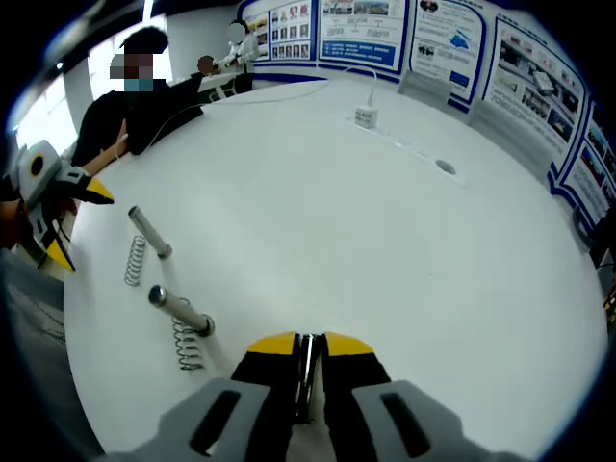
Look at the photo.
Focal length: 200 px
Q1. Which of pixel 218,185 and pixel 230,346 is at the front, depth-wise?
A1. pixel 230,346

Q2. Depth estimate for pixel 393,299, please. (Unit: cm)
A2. 13.6cm

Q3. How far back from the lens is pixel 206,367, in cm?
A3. 10.2cm

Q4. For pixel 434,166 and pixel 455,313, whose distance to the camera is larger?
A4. pixel 434,166

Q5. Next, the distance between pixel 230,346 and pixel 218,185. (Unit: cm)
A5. 17.8cm

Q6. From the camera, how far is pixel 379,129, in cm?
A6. 33.4cm

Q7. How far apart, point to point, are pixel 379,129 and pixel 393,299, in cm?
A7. 32.9cm

